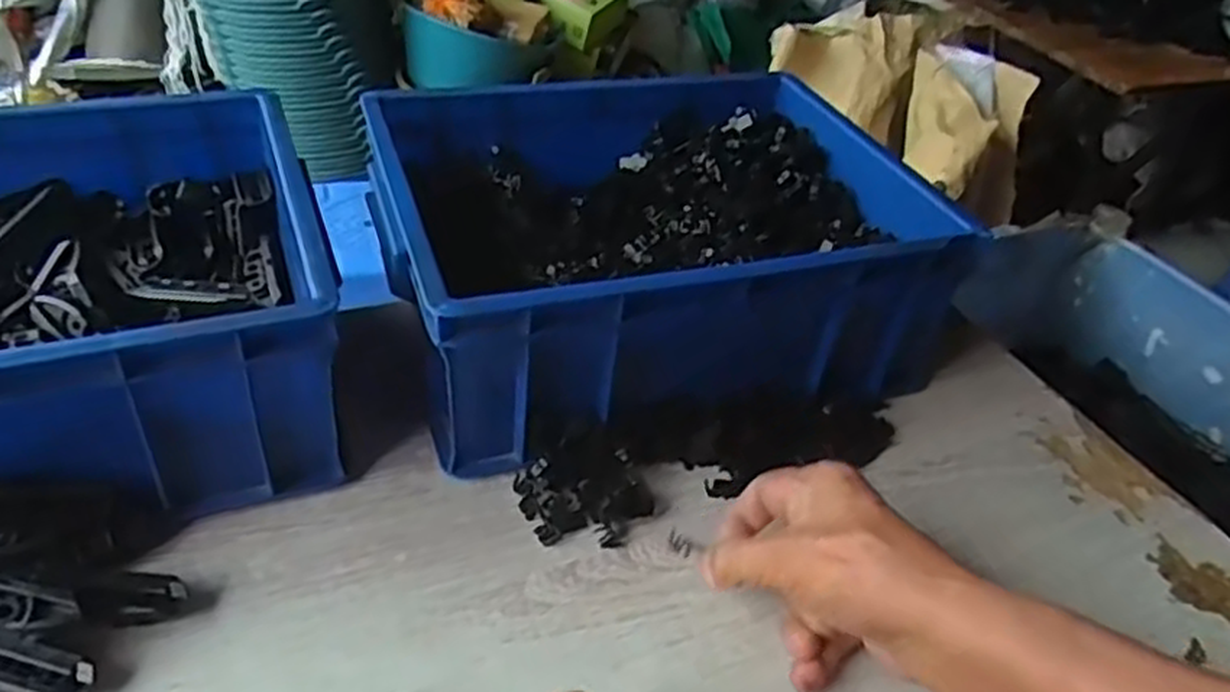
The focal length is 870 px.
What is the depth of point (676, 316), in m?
0.540
